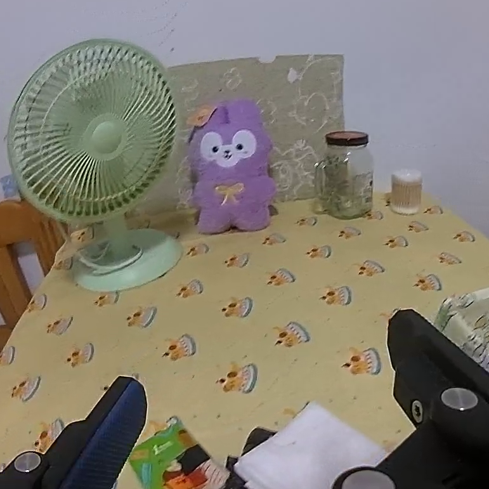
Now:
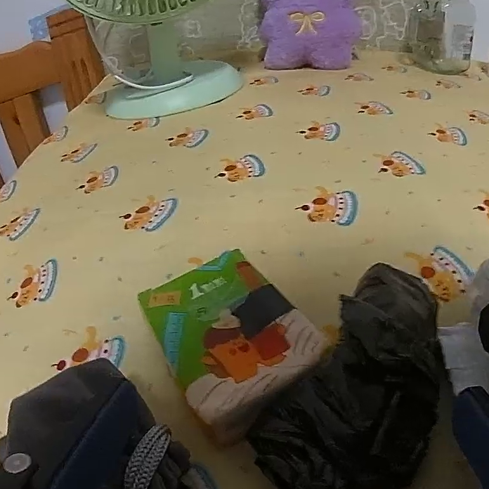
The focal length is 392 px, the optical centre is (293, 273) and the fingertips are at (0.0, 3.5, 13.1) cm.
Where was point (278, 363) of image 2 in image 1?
[201, 488]
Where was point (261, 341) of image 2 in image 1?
[192, 477]
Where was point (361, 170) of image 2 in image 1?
[263, 344]
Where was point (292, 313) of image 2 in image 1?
[208, 461]
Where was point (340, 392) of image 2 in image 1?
out of view
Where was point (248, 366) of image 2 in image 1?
out of view
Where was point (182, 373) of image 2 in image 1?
out of view
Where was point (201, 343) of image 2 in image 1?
[161, 479]
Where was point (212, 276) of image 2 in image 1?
[164, 440]
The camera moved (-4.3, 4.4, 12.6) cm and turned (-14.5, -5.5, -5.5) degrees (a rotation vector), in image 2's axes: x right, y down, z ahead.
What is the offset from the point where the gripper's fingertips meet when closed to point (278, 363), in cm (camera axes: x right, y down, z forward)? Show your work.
Same point in image 1: (201, 488)
Lens distortion: too large to triangulate
Depth ≈ 13.4 cm
Right of the camera = (x - centre x) × depth / focal length = (278 - 293) × 13.4 / 392 = -0.5 cm
Down from the camera = (y - centre y) × depth / focal length = (363 - 273) × 13.4 / 392 = 3.1 cm
From the fingertips = (right, down, depth) - fingertips = (-0.5, 3.1, 13.4) - (0.0, 3.5, 13.1) = (-0.5, -0.4, 0.3) cm
Between the fingers? yes
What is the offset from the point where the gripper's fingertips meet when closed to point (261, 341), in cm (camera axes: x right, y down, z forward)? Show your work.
Same point in image 1: (192, 477)
Lens distortion: too large to triangulate
Depth ≈ 14.1 cm
Right of the camera = (x - centre x) × depth / focal length = (261 - 293) × 14.1 / 392 = -1.2 cm
Down from the camera = (y - centre y) × depth / focal length = (341 - 273) × 14.1 / 392 = 2.4 cm
From the fingertips = (right, down, depth) - fingertips = (-1.2, 2.4, 14.1) - (0.0, 3.5, 13.1) = (-1.2, -1.1, 1.0) cm
Between the fingers? maybe
